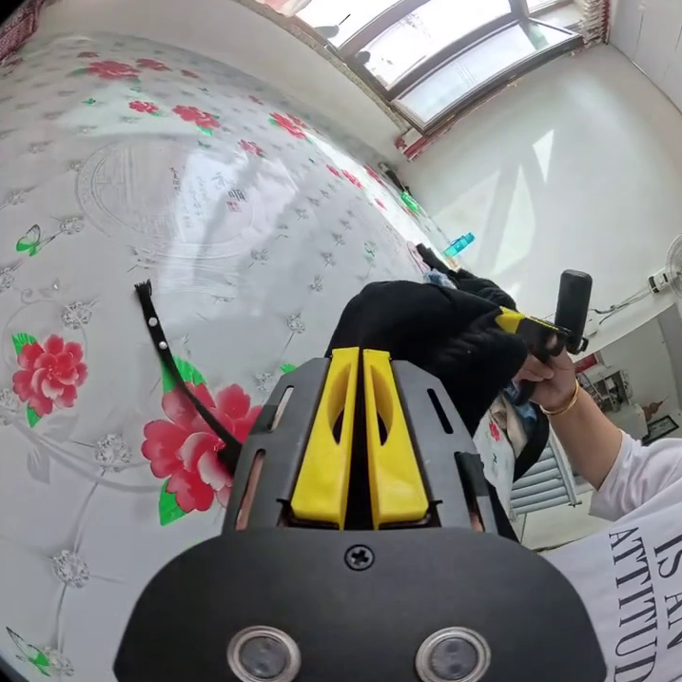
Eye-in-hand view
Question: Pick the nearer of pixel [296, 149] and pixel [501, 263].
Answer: pixel [296, 149]

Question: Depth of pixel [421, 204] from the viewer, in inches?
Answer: 85.6

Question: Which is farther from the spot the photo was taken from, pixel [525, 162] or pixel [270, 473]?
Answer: pixel [525, 162]

